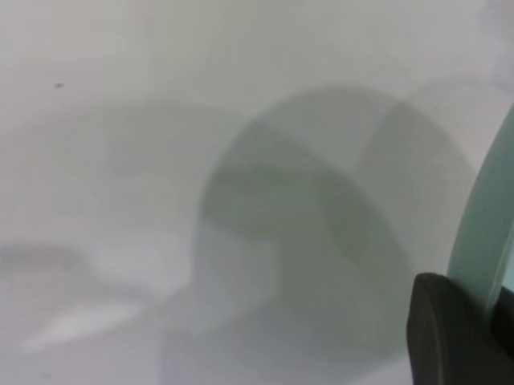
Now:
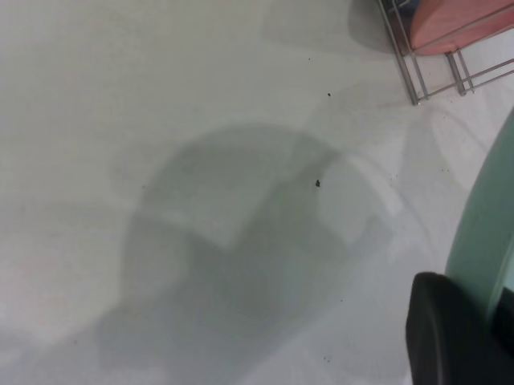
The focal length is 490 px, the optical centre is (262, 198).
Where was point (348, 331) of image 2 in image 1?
out of view
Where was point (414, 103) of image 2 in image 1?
out of view
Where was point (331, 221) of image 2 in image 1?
out of view
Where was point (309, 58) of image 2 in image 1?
out of view
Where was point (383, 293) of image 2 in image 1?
out of view
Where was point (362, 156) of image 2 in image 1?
out of view
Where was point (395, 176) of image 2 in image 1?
out of view
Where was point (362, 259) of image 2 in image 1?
out of view
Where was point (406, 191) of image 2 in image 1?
out of view
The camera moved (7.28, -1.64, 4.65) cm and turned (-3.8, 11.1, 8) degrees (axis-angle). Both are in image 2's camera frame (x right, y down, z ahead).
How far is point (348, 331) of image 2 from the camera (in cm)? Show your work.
Match in image 1: out of view, so can't triangulate
Estimated depth ≈ 28.4 cm
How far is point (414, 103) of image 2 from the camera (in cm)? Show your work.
Match in image 1: out of view, so can't triangulate
Estimated depth ≈ 38.3 cm
